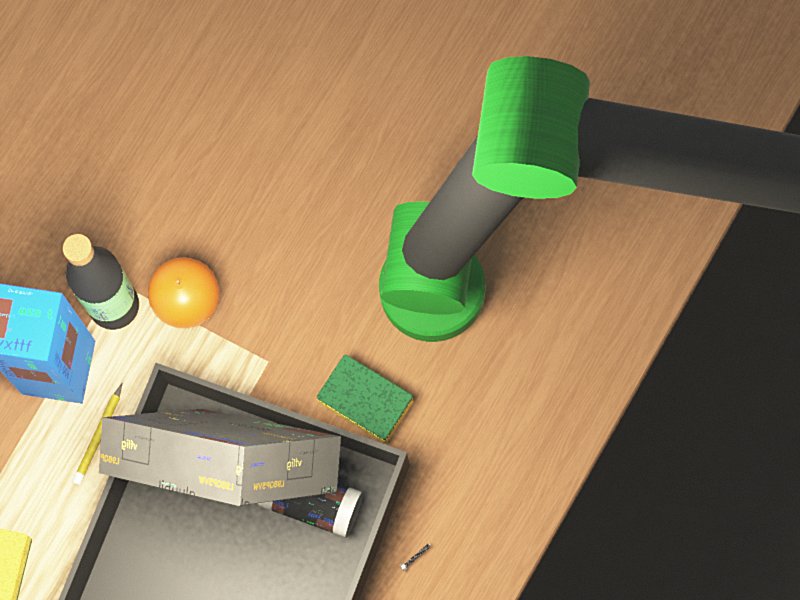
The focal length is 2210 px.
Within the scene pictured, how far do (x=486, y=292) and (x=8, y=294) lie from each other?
1.815 feet

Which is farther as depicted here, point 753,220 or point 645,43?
point 753,220

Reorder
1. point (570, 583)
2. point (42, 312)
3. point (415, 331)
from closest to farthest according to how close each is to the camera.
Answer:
point (42, 312), point (415, 331), point (570, 583)

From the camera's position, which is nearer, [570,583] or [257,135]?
[257,135]

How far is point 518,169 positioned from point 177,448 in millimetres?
564

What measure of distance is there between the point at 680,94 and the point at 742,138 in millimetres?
608

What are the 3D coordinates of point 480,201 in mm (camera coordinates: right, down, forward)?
(76, -93, 2099)

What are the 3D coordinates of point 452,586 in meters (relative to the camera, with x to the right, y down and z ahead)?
(0.059, 0.320, 2.469)

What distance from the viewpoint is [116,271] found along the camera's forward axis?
2432 mm

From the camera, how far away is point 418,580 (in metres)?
2.47

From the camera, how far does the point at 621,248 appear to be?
8.413 ft

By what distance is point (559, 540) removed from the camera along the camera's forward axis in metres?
3.38

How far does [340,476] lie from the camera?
8.214 ft

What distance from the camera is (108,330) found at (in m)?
2.56

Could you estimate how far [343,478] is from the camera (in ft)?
8.21

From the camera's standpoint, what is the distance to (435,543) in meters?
2.48

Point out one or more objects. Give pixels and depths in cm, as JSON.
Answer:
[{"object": "box", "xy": [43, 344], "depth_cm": 234.7}, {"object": "bottle", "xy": [100, 283], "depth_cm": 241.5}]

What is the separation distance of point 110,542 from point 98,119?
50.9cm
